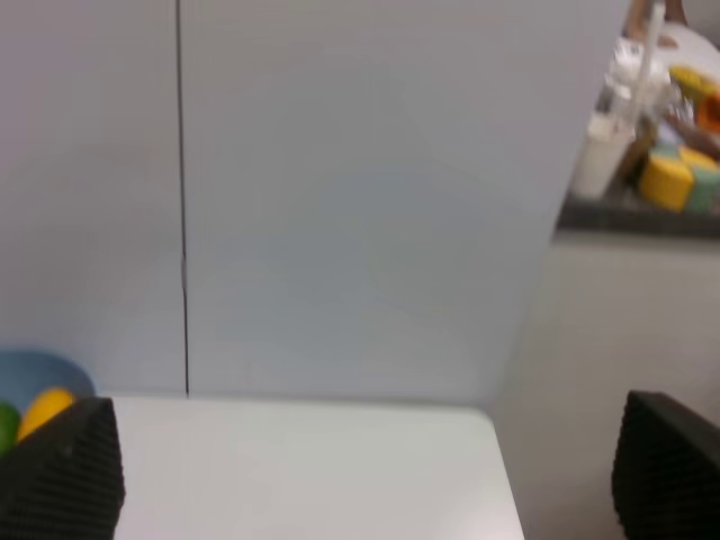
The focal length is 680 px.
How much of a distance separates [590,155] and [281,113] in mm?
373

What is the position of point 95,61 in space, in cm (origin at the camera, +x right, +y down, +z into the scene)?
(-22.0, -17.9, 57.5)

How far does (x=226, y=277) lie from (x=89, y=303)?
0.154 meters

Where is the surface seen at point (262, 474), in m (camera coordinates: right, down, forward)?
(-0.107, 0.225, 0.768)

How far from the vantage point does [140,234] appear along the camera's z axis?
2.241ft

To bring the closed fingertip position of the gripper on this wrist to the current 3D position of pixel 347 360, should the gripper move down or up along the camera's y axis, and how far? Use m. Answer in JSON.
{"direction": "down", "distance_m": 0.071}

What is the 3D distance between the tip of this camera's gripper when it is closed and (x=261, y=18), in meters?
0.502

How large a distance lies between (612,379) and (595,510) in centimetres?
28.9

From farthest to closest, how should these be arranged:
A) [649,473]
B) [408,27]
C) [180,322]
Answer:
[180,322]
[408,27]
[649,473]

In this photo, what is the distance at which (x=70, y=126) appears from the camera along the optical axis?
0.611 m

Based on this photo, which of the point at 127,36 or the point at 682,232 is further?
the point at 682,232

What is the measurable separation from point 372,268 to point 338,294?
0.051m

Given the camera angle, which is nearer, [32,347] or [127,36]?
[127,36]

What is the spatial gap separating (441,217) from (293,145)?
16.5 cm

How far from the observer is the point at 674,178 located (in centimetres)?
79.1

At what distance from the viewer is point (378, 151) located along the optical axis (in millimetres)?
630

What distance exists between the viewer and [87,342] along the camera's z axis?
2.530ft

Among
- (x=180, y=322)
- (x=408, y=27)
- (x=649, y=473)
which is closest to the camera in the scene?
(x=649, y=473)

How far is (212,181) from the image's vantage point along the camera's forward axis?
25.50 inches

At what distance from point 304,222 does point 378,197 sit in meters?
0.079

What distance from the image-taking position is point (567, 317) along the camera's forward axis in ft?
2.768

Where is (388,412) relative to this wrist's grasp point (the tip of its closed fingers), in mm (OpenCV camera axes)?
(36, 147, 755)

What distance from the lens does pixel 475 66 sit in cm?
58.2

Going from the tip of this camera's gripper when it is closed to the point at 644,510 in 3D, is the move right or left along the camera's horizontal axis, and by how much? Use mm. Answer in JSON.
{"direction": "right", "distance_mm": 42}

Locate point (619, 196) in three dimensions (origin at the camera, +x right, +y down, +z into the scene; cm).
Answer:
(30.8, -9.2, 80.2)

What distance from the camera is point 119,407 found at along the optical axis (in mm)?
824

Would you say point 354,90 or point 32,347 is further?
point 32,347
